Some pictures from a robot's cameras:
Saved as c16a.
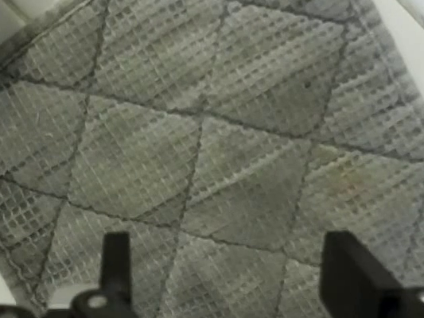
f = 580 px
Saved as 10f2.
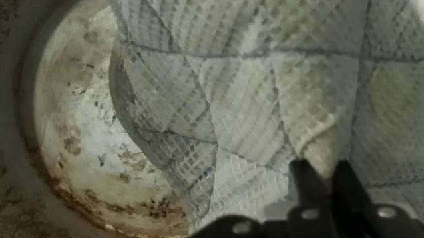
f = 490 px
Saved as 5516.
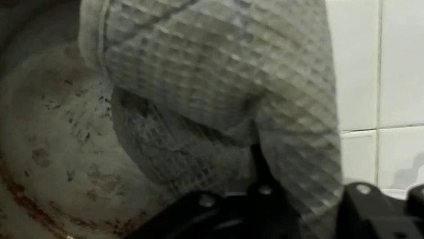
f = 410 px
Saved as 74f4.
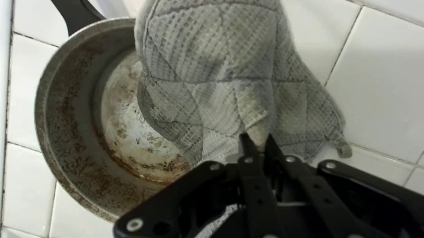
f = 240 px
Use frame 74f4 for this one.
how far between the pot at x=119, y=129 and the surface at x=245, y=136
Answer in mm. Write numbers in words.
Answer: One hundred thirty-three millimetres
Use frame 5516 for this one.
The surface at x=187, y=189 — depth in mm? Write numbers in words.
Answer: One hundred fifty-five millimetres
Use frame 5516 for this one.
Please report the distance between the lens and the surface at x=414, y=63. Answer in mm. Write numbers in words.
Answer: Three hundred twenty-eight millimetres
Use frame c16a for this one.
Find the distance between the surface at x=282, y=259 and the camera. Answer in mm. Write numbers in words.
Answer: Two hundred fifty-five millimetres
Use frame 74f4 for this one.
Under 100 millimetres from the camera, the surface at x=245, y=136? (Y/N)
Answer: N
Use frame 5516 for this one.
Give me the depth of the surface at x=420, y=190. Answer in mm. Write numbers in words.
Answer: One hundred twenty-four millimetres
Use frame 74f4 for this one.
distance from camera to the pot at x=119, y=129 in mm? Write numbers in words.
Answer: Two hundred thirty-four millimetres
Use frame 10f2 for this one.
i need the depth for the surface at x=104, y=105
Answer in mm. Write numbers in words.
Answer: Two hundred forty-seven millimetres
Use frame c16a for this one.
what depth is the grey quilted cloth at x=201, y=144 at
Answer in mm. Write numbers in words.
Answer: Two hundred forty-nine millimetres
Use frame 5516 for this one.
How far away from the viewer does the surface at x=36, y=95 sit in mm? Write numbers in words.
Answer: One hundred ninety-nine millimetres
